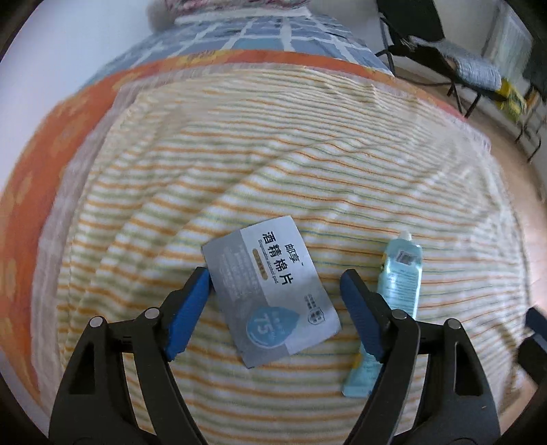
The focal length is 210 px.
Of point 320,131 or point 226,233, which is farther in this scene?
point 320,131

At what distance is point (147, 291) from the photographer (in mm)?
101

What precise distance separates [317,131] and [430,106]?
8.88 inches

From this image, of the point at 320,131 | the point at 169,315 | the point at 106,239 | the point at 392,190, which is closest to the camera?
the point at 169,315

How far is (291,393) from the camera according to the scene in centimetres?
8.3

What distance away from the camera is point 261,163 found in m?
0.15

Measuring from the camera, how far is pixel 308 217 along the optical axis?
12.9cm

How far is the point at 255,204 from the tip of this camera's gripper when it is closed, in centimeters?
4.3

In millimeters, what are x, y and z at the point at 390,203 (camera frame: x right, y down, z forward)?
(87, -10, 140)

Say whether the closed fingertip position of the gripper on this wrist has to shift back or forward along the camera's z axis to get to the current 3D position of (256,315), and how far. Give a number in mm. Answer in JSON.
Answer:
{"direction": "back", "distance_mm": 31}

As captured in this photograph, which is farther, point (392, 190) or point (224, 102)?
point (224, 102)

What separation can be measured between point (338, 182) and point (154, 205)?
5.06 inches

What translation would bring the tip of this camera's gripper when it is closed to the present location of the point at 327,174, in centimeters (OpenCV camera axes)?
(3.8, -6.5, 1.6)

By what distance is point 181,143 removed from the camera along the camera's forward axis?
154mm

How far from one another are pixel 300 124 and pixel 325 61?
0.23 metres

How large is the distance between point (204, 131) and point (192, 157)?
0.03 m

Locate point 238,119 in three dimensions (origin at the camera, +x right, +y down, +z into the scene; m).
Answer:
(-0.031, -0.084, 0.169)

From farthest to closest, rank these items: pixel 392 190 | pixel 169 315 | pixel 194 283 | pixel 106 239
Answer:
pixel 392 190 → pixel 106 239 → pixel 194 283 → pixel 169 315

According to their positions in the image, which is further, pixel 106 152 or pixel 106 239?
pixel 106 152

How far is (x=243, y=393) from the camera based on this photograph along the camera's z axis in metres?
0.08

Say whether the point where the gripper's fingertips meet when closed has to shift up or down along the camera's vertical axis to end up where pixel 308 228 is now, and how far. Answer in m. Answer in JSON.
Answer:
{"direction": "up", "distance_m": 0.027}

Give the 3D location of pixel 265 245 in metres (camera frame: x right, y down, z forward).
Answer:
(-0.005, 0.016, 0.115)

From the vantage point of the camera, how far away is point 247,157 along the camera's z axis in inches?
5.85

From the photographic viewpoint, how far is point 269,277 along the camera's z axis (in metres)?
0.11

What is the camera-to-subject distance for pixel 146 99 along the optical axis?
187 millimetres

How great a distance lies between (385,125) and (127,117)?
0.28m

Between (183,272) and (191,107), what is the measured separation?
15.7cm
